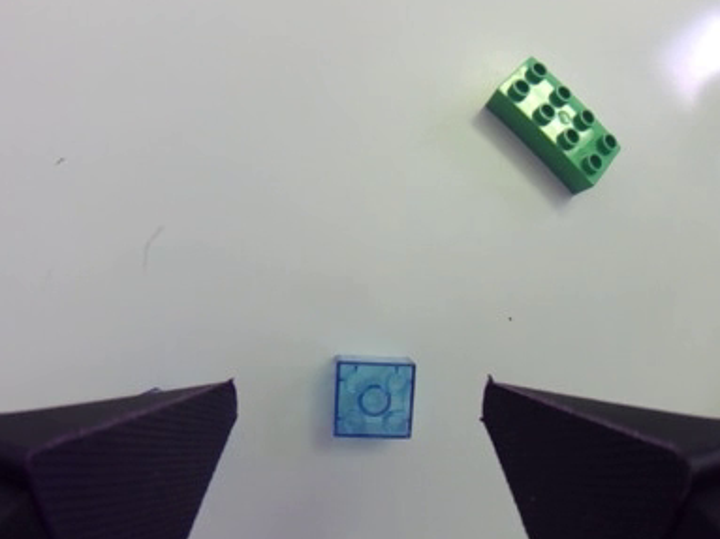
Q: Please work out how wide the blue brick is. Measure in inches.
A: approximately 1.2 inches
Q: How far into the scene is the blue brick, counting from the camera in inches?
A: approximately 6.4 inches
